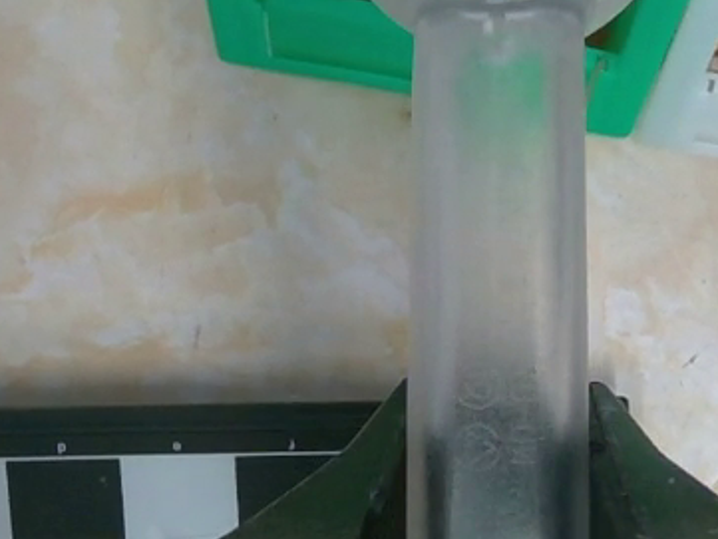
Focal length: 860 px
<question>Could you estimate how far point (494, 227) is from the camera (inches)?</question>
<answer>Around 4.7 inches.</answer>
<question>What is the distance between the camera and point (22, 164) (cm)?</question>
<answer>Its depth is about 29.8 centimeters.</answer>
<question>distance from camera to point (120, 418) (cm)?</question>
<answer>That's 28.0 centimeters.</answer>
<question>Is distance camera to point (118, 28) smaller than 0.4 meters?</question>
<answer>Yes</answer>
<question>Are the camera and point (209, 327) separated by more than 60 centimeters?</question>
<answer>No</answer>
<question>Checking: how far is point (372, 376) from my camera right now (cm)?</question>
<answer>28.8 centimeters or so.</answer>
